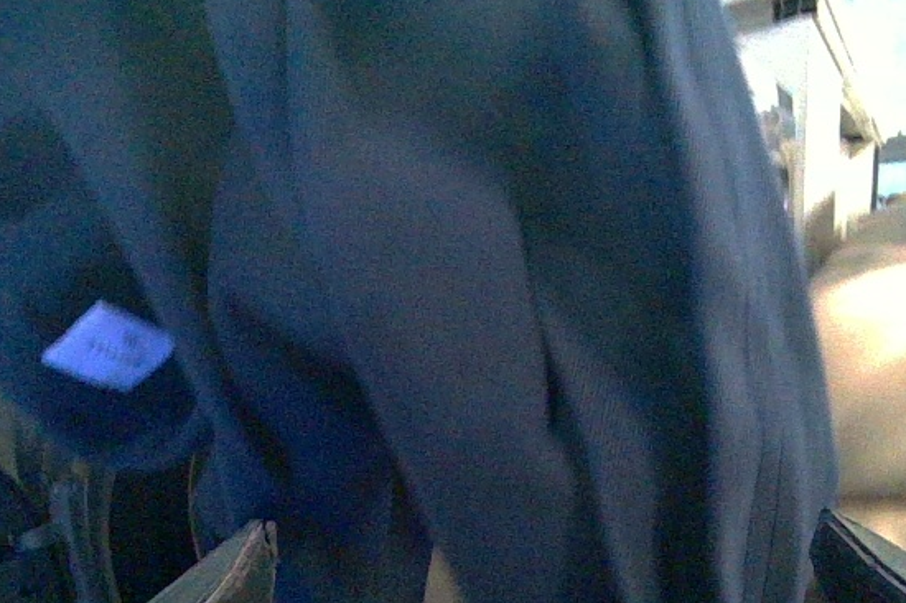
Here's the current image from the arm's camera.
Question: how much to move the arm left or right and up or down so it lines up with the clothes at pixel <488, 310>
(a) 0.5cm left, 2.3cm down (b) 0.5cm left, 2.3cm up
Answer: b

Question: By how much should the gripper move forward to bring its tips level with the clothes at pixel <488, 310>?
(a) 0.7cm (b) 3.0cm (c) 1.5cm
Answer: b

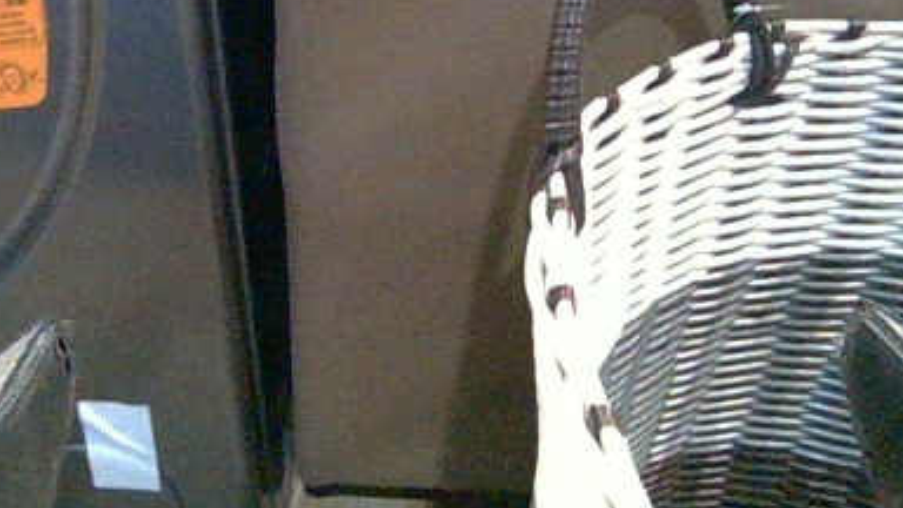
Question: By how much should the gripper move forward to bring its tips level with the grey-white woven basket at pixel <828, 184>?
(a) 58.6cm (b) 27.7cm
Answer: b

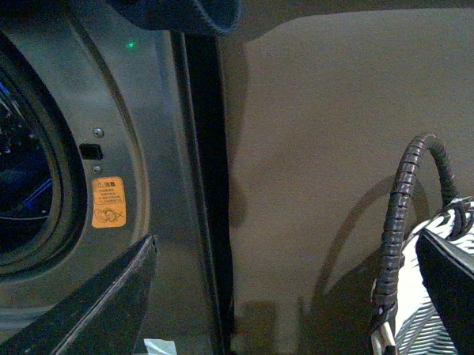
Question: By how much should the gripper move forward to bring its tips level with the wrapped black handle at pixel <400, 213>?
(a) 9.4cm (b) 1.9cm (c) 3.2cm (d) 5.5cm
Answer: d

